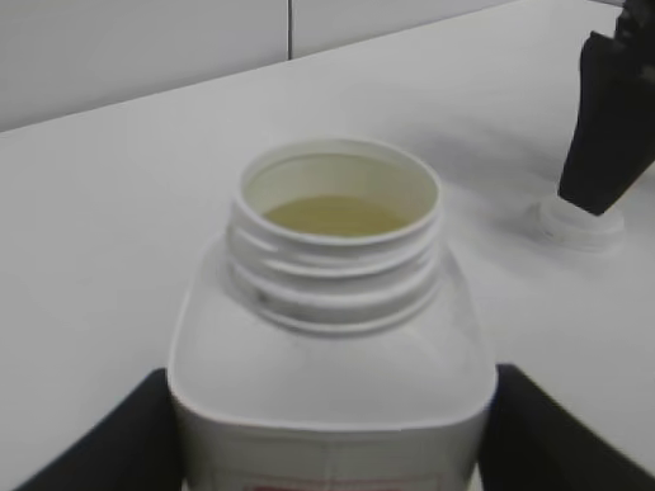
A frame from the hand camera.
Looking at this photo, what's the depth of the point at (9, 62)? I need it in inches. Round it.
15in.

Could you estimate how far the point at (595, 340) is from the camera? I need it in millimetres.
249mm.

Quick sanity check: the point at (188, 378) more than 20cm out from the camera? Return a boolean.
False

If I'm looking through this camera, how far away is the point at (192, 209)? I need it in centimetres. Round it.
31cm.

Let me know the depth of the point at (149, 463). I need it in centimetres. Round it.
10cm.

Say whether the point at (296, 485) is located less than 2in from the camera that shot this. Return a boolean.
False

